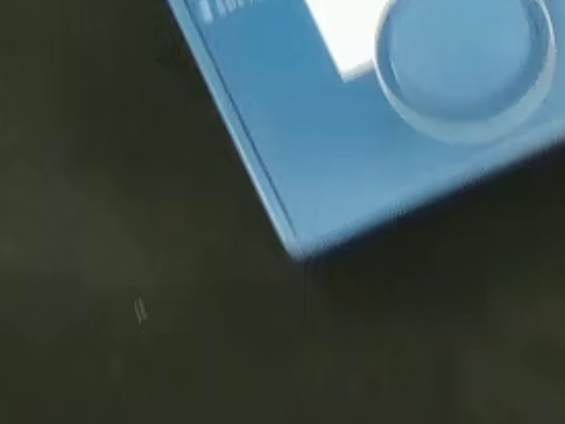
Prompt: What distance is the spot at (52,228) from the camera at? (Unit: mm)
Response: 344 millimeters.

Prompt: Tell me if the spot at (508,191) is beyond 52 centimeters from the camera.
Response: No.

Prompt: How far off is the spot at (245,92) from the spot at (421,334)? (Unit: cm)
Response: 7.2 centimeters.

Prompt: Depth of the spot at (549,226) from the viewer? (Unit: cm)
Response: 30.8 centimeters.

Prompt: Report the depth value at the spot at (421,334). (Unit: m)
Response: 0.307 meters.

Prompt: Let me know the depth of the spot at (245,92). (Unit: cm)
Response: 29.9 centimeters.

